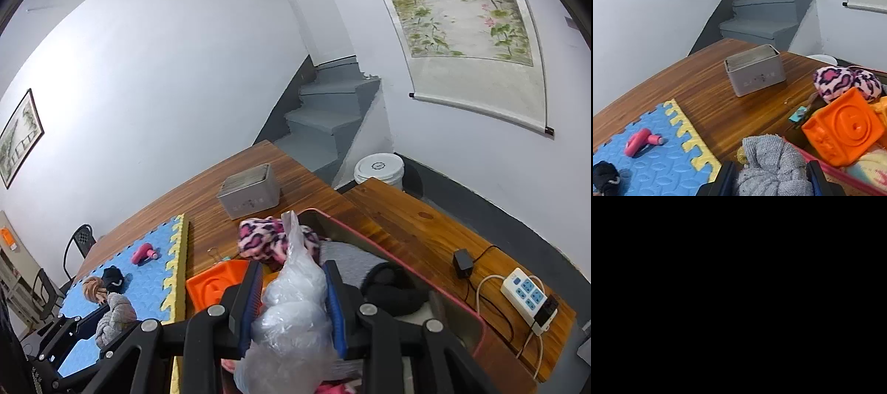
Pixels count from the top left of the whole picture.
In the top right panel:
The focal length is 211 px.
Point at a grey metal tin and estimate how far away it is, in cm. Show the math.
Position in the image: (755, 73)
Opposite edges: (728, 78), (781, 59)
Span in pixels = √((781 - 728)² + (78 - 59)²) = 56 px
Real span ≈ 10.9 cm
Distance = focal length · real span / span in pixels = 211 · 10.9 / 56 = 41.1 cm
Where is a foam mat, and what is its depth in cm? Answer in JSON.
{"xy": [658, 188], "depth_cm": 24.3}
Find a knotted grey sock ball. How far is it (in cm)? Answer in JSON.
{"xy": [774, 184], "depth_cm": 9.4}
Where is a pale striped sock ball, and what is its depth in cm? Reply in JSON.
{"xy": [876, 172], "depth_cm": 15.5}
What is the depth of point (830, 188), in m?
0.087
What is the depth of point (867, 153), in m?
0.173
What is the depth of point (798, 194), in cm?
8.9
